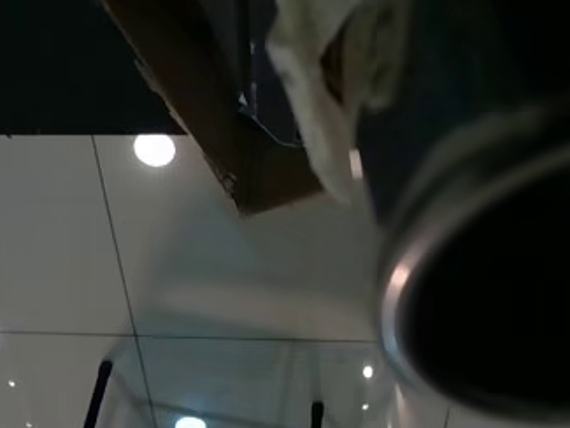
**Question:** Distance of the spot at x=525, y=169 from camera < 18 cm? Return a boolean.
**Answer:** True

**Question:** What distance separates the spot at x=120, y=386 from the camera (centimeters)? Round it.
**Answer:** 111 cm

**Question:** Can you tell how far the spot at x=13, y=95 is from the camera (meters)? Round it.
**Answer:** 0.79 m

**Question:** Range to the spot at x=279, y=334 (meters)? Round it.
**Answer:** 1.03 m

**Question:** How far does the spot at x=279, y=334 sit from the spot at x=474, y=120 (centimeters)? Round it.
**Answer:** 96 cm

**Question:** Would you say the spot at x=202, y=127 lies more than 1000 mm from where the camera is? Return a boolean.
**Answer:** False

